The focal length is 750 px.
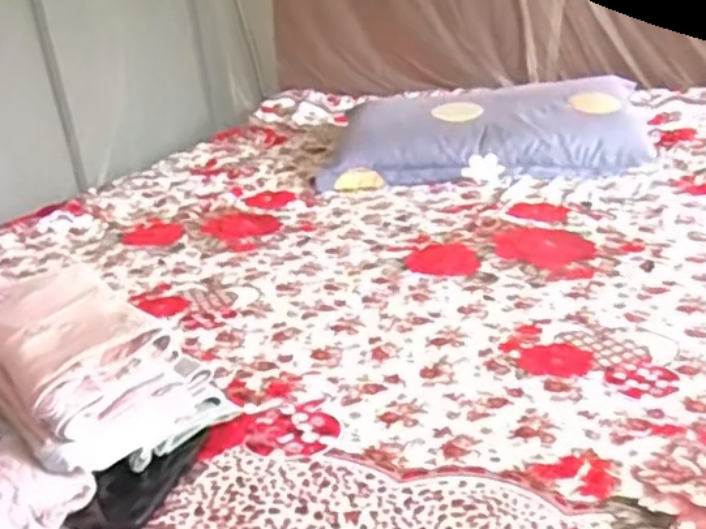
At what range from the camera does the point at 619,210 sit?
1.308 meters

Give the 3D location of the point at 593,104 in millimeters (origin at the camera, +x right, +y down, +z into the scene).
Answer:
(497, -331, 1555)

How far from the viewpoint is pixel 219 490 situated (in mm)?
696

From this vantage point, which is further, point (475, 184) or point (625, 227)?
point (475, 184)

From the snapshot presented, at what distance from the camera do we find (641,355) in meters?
0.863

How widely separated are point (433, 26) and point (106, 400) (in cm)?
158.5

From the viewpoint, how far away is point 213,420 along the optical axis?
2.589 ft

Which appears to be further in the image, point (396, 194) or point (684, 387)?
point (396, 194)

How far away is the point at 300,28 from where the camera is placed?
2.188m

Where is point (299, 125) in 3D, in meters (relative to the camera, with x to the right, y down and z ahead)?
(-0.142, -0.369, 1.997)

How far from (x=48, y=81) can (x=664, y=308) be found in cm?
156.4

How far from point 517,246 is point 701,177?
1.500 ft

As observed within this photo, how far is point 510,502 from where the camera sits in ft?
2.153

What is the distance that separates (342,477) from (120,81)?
1420 millimetres

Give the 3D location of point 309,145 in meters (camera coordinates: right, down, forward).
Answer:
(-0.105, -0.291, 1.830)

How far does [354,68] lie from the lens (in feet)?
7.107

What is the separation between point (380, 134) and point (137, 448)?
1.036m

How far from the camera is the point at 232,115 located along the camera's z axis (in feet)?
7.438

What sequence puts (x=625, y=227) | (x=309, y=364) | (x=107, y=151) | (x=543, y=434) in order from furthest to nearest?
1. (x=107, y=151)
2. (x=625, y=227)
3. (x=309, y=364)
4. (x=543, y=434)

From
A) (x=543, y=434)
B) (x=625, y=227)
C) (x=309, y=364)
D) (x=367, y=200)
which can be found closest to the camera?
(x=543, y=434)

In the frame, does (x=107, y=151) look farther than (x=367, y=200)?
Yes

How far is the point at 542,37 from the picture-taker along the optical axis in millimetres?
1894

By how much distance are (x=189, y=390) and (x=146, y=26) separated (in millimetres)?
1366
